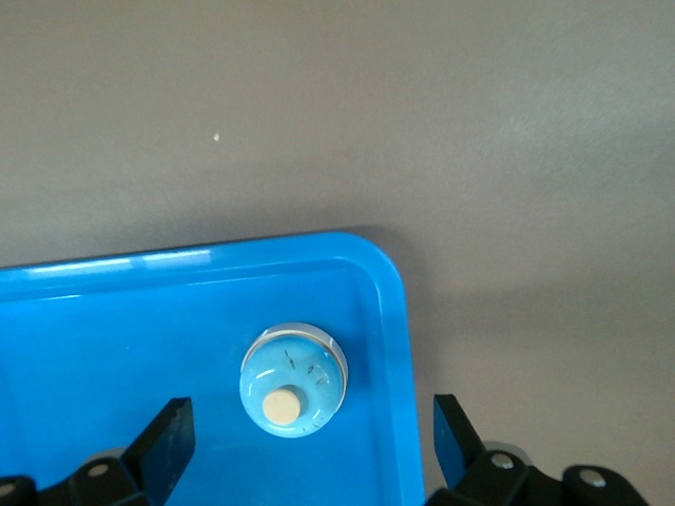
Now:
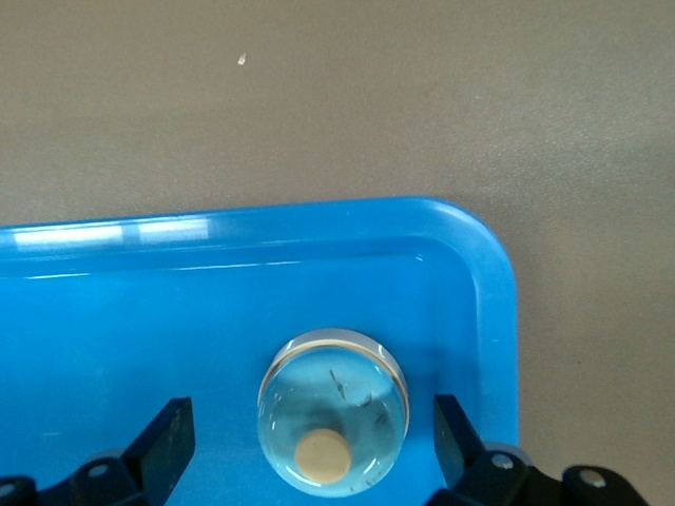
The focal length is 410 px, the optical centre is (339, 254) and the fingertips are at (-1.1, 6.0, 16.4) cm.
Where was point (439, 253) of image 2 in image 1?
[356, 269]
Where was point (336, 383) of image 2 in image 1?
[289, 359]
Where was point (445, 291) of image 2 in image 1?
[364, 293]
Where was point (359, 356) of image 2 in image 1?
[305, 340]
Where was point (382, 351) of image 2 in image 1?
[323, 335]
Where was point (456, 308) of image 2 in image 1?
[370, 304]
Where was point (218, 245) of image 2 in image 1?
[207, 268]
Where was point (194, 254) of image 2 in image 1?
[188, 276]
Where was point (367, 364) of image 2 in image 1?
[311, 345]
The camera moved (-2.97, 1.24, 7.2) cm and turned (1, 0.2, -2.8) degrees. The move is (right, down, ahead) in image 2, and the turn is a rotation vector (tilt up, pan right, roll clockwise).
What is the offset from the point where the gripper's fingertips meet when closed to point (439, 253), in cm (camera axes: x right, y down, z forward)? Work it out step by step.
In image 1: (356, 269)
Lens distortion: small
With the camera's turn undone = (356, 269) rotated by (-1, -0.2, 2.8) degrees = (354, 277)
Shift in x = 354 - 439 = -85 px
Pixels from centre = 354 - 339 = 15 px
Depth = (focal length * move right - pixels from centre * move ahead) / shift = (410 * (-2.97) - 15 * 7.2) / (-85) = (-1217.7 - 108) / (-85) = -1325.7 / (-85) = 15.6 cm
Right of the camera = (x - centre x) * depth / focal length = (439 - 339) * 15.6 / 410 = 3.8 cm
Down from the camera = (y - centre y) * depth / focal length = (253 - 254) * 15.6 / 410 = 0.0 cm
From the fingertips = (right, down, depth) - fingertips = (3.8, 0.0, 15.6) - (-1.1, 6.0, 16.4) = (4.9, -6.0, -0.8) cm
Would closing now pinch that exact spot? no
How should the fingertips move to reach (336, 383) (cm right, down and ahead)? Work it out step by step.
In image 1: (289, 359)
Lens distortion: small
With the camera's turn undone = (289, 359) rotated by (-1, -0.2, 2.8) degrees = (282, 364)
Shift in x = 282 - 336 = -54 px
Pixels from centre = 282 - 339 = -57 px
Depth = (focal length * move right - pixels from centre * move ahead) / shift = (410 * (-2.97) - (-57) * 7.2) / (-54) = (-1217.7 - (-410.4)) / (-54) = -807.3 / (-54) = 14.9 cm
Right of the camera = (x - centre x) * depth / focal length = (336 - 339) * 14.9 / 410 = -0.1 cm
Down from the camera = (y - centre y) * depth / focal length = (383 - 254) * 14.9 / 410 = 4.7 cm
From the fingertips = (right, down, depth) - fingertips = (-0.1, 4.7, 14.9) - (-1.1, 6.0, 16.4) = (1.0, -1.3, -1.5) cm
Would closing now pinch that exact spot? maybe
